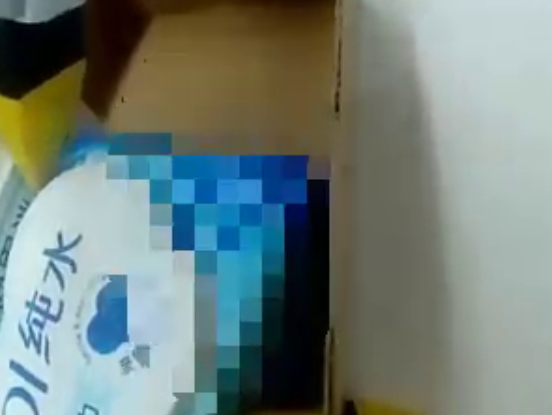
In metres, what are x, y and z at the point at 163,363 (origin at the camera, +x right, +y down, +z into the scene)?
(-0.024, 0.031, 0.075)

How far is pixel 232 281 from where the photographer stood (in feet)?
0.282

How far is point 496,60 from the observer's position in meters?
0.159

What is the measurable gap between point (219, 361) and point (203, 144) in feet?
0.371

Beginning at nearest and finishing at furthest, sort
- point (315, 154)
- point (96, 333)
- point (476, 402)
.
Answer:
point (96, 333) < point (476, 402) < point (315, 154)

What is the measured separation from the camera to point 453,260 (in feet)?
0.418

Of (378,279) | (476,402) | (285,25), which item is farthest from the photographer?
(285,25)

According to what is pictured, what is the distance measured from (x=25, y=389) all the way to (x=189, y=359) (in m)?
0.052

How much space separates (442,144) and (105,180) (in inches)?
4.84

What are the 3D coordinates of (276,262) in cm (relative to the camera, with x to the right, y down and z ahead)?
(0.0, 1.3, 9.0)

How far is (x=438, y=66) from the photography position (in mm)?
164

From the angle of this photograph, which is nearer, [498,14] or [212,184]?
[212,184]

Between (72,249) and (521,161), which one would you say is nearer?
(72,249)

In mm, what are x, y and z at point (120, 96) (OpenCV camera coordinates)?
(-89, -63, 207)

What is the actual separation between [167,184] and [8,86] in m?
0.053

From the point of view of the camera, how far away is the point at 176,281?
83 mm

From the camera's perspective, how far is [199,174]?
4.02 inches

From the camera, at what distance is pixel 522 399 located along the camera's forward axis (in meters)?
0.101

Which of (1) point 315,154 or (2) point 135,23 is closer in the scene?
(1) point 315,154

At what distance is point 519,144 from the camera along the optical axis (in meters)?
0.138

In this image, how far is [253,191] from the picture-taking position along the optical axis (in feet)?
0.321

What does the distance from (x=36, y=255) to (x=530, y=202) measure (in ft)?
0.548

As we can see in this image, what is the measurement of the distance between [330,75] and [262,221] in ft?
0.347
